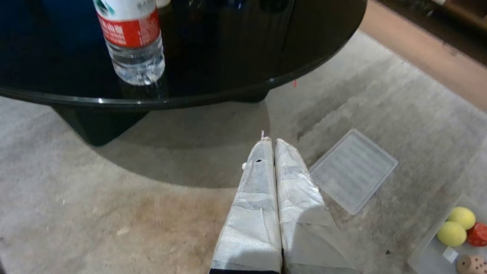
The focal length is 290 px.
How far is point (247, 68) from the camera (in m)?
0.421
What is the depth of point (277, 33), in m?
0.479
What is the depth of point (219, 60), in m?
0.425
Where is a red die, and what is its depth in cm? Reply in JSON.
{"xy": [480, 233], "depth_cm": 76.5}
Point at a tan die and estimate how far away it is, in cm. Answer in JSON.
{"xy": [472, 266], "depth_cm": 71.8}
